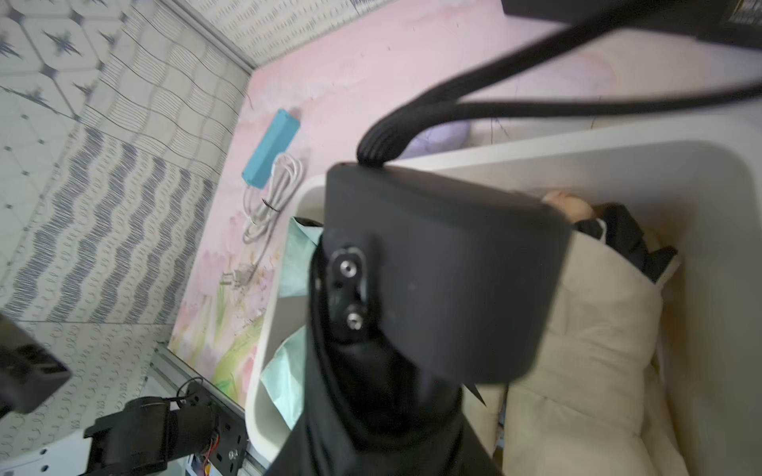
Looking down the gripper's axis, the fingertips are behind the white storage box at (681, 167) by 6.9 centimeters.
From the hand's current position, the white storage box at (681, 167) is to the right.
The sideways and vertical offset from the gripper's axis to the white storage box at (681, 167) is 14.8 centimeters right and 5.6 centimeters up.
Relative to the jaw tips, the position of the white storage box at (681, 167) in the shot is higher.
